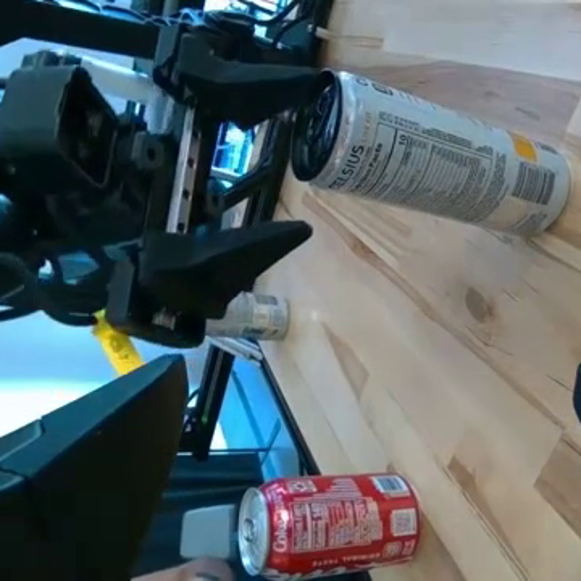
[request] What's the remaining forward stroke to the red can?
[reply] 18 centimetres
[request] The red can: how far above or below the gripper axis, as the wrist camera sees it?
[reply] Down 21 centimetres
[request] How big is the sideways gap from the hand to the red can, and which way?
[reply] Left 2 centimetres
